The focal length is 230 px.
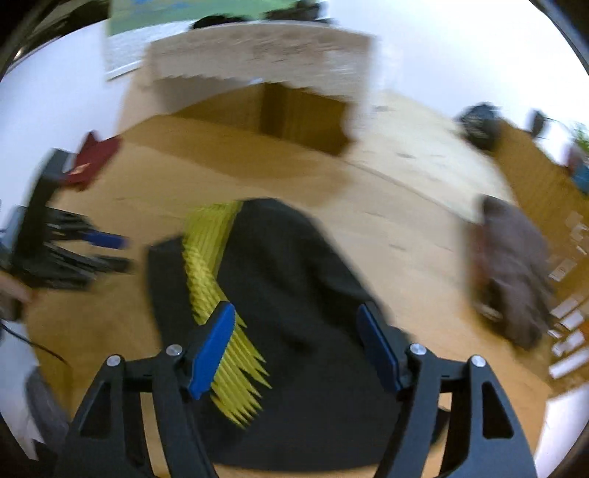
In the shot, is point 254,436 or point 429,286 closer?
point 254,436

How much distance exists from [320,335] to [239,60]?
559 mm

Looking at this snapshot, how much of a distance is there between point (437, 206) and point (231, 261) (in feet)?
1.449

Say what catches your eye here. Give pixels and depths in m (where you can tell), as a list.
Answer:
- black garment [295, 279]: 0.289 m
- red cloth [92, 158]
- lace cloth [258, 55]

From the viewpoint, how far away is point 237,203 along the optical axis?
1.151 feet

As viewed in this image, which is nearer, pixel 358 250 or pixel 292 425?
pixel 292 425

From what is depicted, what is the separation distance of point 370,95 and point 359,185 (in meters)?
0.186

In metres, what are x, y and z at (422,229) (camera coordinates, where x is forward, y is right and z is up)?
(0.380, 0.238, 0.038)

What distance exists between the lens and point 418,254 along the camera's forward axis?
1.126ft

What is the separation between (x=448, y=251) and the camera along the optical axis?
14.09 inches

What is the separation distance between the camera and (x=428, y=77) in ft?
3.105

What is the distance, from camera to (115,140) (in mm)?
444

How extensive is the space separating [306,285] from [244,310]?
0.084 metres

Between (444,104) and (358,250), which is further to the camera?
(444,104)

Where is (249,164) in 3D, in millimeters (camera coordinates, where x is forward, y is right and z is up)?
(434, -94, 174)

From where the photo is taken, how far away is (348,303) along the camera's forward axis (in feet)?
0.881

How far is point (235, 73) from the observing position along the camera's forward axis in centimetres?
39.6

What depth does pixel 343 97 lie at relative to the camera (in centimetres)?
35.1
